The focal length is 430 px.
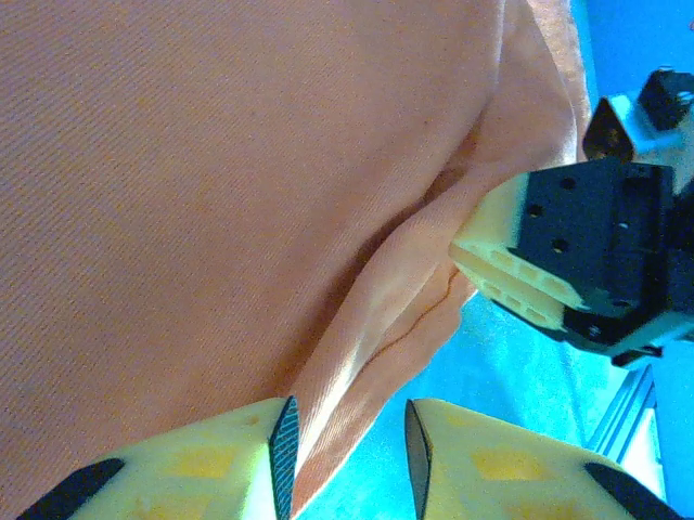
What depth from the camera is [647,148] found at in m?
0.196

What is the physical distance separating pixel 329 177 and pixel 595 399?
0.371 m

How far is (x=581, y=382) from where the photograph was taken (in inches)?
14.98

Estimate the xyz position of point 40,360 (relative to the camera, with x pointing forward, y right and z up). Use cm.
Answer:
(11.0, -8.0, -2.6)

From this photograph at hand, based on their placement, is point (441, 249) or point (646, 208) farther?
point (441, 249)

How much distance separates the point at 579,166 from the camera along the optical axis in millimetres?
172

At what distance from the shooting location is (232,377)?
148mm

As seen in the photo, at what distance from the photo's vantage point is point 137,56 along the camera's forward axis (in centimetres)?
13.0

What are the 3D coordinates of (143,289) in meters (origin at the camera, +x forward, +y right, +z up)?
(0.129, -0.062, -0.009)

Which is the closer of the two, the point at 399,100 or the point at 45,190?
the point at 45,190

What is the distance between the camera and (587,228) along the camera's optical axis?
161 millimetres

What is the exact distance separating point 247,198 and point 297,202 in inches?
0.89

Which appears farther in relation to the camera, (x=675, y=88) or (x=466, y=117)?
(x=466, y=117)

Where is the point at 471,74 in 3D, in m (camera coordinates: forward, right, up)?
(0.267, 0.078, 0.117)

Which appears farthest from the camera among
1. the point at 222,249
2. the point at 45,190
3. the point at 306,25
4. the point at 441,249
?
the point at 441,249

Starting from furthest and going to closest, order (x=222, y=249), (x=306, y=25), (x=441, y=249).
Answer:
1. (x=441, y=249)
2. (x=306, y=25)
3. (x=222, y=249)

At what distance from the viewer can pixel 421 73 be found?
0.231m

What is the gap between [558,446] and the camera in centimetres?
6.6

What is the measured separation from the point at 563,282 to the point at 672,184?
59 millimetres

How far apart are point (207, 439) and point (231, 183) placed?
0.333ft

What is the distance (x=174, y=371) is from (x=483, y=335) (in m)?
0.194

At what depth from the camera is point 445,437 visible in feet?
0.233

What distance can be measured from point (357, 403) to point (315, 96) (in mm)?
134
